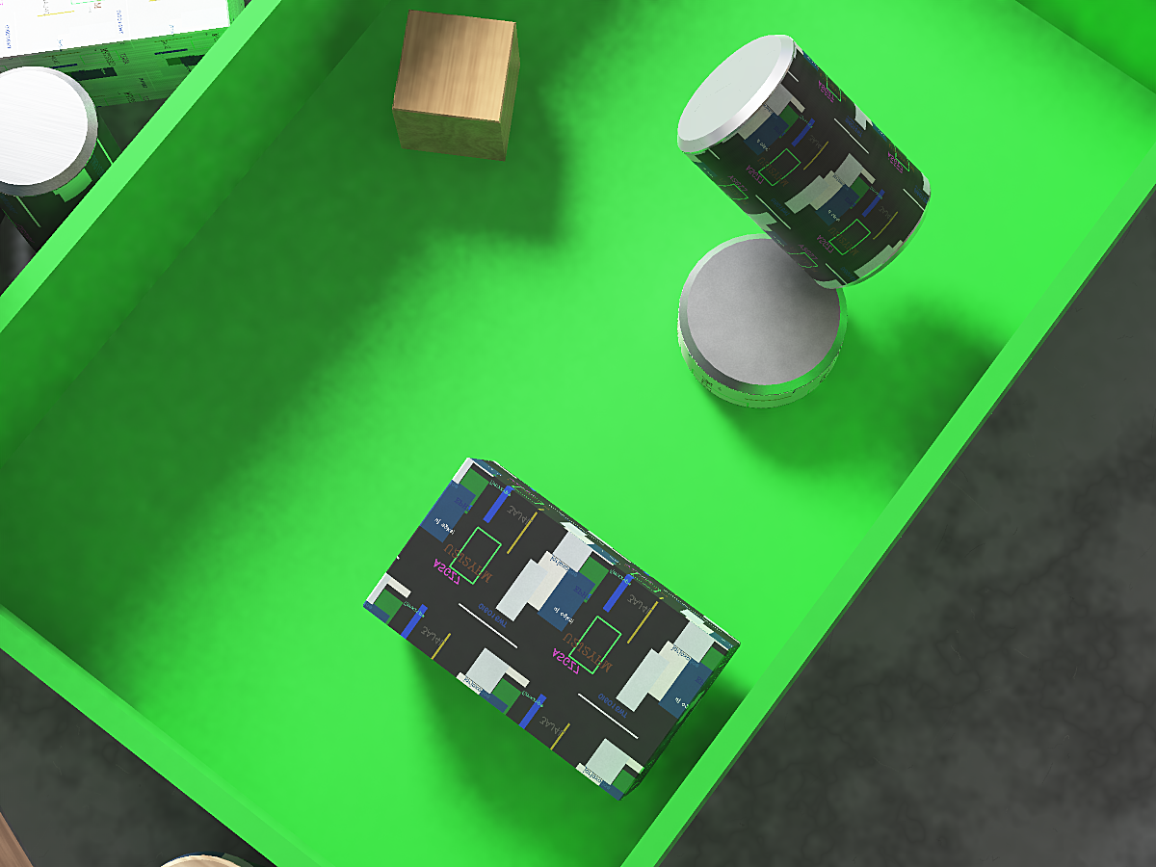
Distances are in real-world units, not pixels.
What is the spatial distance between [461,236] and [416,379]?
0.264ft

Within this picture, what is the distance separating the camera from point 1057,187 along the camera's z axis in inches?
46.40

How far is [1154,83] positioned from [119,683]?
2.028 ft

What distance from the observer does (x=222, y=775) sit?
3.648 feet

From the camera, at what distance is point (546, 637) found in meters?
1.05

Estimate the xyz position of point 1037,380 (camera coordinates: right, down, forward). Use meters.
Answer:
(0.236, -0.027, 1.157)

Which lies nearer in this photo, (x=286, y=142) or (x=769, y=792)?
(x=769, y=792)

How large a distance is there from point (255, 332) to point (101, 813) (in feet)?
0.84

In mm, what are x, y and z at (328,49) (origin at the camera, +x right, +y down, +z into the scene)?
(-131, -201, 1178)

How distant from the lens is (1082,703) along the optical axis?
1117 millimetres

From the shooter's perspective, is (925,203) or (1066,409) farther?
(1066,409)

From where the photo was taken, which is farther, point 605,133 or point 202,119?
point 605,133

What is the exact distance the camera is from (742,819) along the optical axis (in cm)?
110.6

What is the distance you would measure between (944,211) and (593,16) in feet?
0.70

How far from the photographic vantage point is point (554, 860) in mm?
1099

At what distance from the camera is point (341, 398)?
115.7 centimetres

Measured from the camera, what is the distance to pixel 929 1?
1205mm

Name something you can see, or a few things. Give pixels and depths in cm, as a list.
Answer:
- can [804, 162]: 105.0 cm
- cube [457, 85]: 113.8 cm
